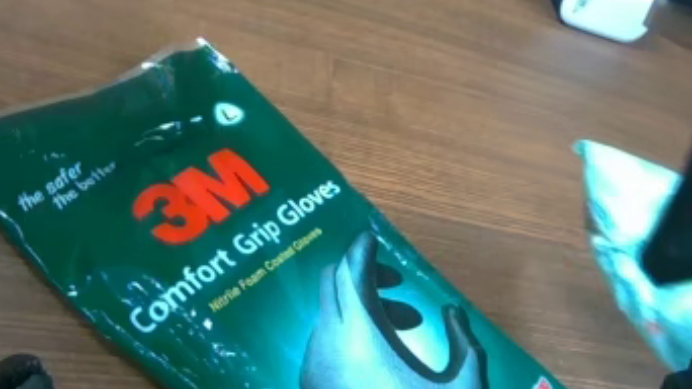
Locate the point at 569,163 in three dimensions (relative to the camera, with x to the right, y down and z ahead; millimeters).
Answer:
(143, -20, 415)

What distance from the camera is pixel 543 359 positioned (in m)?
0.31

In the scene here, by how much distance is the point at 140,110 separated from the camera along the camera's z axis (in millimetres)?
295

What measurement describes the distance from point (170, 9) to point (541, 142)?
239 mm

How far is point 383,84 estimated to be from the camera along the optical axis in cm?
39.4

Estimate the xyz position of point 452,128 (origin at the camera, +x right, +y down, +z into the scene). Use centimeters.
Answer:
(6.4, -4.0, 39.2)

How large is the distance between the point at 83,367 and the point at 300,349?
76mm

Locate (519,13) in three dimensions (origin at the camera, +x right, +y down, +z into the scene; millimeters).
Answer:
(137, -143, 508)

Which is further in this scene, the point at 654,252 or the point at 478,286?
the point at 478,286

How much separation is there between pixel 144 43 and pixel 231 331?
0.17m

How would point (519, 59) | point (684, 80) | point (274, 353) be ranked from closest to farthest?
1. point (274, 353)
2. point (519, 59)
3. point (684, 80)

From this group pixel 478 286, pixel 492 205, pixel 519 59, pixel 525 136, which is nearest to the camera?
pixel 478 286

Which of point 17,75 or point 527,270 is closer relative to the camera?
point 17,75

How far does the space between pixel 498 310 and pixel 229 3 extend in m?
0.23

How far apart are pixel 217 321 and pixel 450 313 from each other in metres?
0.10

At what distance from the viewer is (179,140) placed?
11.44 inches

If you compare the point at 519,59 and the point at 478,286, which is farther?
the point at 519,59

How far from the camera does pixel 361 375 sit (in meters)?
0.25

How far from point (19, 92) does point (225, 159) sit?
97mm

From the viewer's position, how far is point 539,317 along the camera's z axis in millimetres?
329

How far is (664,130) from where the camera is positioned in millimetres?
484

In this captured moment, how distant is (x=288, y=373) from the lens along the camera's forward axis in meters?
0.24

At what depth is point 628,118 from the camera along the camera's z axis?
1.555 ft
